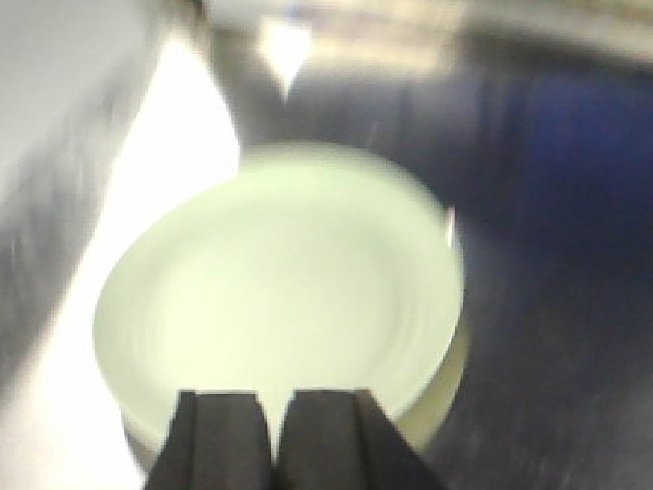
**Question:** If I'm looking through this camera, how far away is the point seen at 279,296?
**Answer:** Roughly 18.1 inches.

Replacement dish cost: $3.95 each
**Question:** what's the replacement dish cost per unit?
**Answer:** $3.95 each

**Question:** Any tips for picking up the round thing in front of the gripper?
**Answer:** Pinch it gently by the rim and keep it level as you lift.

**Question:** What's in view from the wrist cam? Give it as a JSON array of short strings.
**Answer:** ["pale green round dish", "dark gripper fingers", "shiny metallic surface"]

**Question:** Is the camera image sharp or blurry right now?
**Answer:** It's blurry, with soft edges throughout.

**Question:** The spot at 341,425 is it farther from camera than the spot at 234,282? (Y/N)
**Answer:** N

